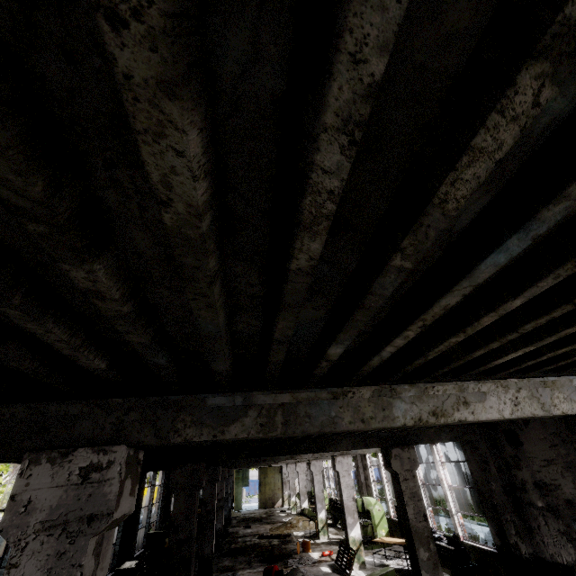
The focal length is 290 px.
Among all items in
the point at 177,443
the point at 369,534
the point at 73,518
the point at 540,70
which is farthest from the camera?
the point at 369,534

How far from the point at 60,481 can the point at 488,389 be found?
4.38 m

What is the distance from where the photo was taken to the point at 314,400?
3.06 meters

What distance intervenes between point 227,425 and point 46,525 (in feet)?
5.00

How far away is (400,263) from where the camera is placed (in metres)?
1.49

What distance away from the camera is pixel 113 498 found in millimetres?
2418

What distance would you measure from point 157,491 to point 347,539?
10.4 meters

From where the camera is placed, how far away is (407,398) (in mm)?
3209

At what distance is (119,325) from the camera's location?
1.84 meters

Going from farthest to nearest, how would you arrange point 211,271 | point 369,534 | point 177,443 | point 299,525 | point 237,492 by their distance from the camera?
point 237,492 > point 299,525 > point 369,534 > point 177,443 > point 211,271

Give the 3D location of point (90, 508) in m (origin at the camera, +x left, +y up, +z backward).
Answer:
(1.62, -1.81, -2.36)

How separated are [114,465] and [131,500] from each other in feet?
1.67

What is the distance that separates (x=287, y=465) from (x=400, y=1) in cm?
3322

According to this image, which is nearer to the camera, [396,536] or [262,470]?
[396,536]

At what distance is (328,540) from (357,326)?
19.9 m

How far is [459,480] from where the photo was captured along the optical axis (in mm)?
23797

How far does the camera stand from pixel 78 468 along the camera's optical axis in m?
2.49

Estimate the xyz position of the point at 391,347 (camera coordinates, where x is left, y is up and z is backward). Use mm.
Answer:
(-938, -545, -2621)

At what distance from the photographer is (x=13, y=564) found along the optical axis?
7.03 feet

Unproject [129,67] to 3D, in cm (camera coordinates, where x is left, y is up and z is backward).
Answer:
(39, 53, -70)

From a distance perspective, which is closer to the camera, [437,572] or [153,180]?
[153,180]

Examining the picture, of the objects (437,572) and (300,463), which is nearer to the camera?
(437,572)

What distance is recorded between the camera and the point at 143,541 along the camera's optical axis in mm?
13250
